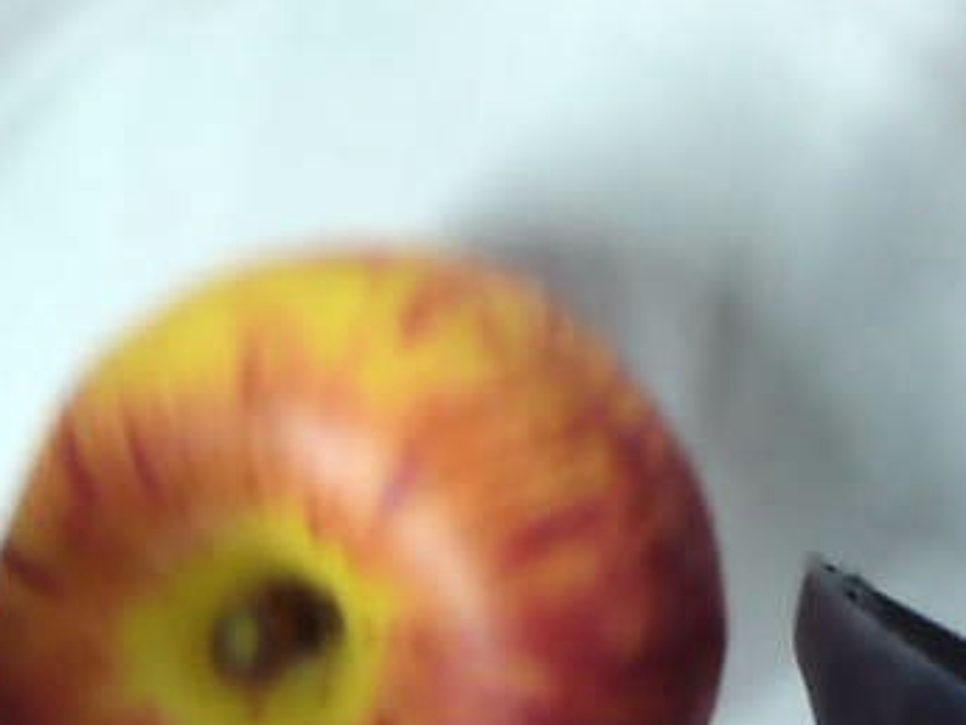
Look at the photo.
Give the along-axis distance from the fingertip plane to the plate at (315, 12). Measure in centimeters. About 5.4 centimeters.
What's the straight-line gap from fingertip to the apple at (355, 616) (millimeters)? About 30 millimeters.
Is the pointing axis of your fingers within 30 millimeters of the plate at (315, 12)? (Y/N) N.
